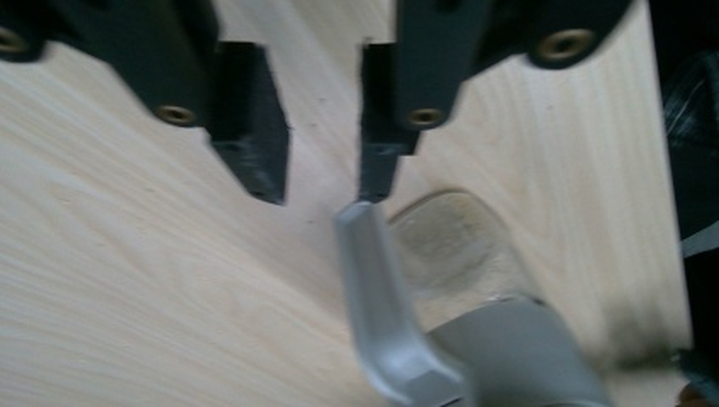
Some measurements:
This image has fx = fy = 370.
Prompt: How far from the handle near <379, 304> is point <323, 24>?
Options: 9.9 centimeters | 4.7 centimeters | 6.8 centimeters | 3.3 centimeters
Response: 9.9 centimeters

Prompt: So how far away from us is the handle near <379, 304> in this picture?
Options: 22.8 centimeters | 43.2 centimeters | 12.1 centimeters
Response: 12.1 centimeters

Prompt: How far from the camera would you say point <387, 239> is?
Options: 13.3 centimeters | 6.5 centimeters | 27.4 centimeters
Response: 13.3 centimeters

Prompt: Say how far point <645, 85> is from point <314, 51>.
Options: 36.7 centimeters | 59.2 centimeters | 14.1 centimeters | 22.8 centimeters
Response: 14.1 centimeters

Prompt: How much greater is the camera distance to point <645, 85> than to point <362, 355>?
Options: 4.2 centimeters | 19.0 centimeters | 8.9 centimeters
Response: 4.2 centimeters

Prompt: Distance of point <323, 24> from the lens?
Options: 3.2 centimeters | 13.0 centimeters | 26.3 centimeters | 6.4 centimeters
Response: 13.0 centimeters

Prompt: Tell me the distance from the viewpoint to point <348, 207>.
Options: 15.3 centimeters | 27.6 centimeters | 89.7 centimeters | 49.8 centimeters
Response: 15.3 centimeters

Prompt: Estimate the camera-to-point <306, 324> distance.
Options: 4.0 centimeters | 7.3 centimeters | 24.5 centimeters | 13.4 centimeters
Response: 24.5 centimeters

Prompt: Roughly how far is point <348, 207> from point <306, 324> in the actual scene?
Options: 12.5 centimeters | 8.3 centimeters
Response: 12.5 centimeters

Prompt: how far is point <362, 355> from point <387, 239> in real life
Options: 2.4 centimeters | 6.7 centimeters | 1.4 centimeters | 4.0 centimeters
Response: 4.0 centimeters

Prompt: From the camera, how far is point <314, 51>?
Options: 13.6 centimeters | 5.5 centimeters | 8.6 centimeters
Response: 13.6 centimeters

